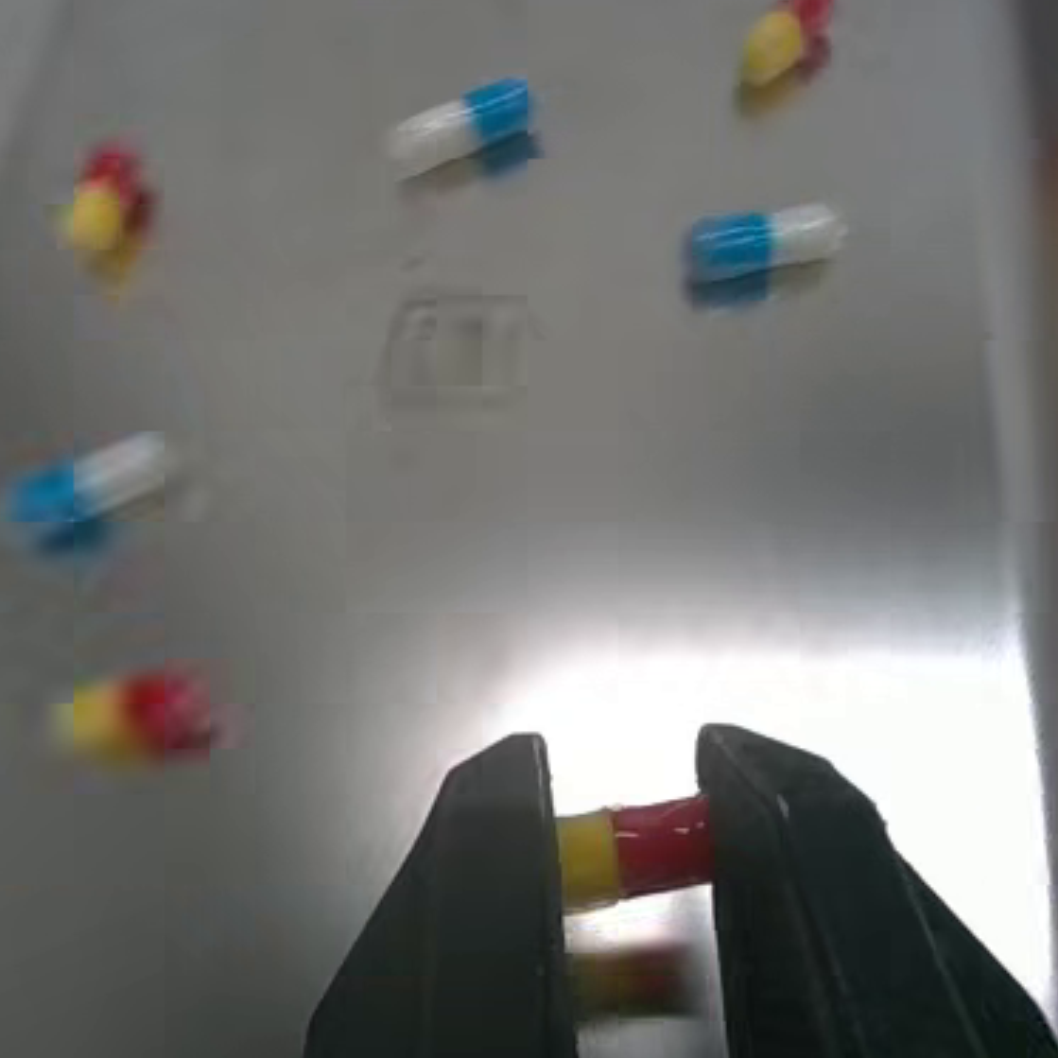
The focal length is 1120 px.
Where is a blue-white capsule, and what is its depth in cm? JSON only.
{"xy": [492, 112], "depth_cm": 16.9}
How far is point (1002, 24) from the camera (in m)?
0.167
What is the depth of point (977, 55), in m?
0.166
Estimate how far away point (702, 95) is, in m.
0.174
